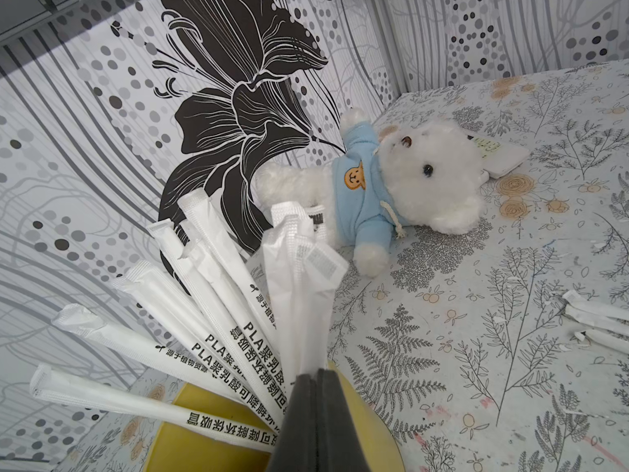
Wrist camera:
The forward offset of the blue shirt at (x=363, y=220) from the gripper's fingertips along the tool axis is 25.8 cm.
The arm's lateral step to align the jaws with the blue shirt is 6.5 cm right.
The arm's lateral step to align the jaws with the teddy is 10.4 cm right.
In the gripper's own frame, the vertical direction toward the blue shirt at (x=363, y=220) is down.
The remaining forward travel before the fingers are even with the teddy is 24.8 cm.
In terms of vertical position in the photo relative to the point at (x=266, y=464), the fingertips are further up.
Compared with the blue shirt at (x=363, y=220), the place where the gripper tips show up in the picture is lower.
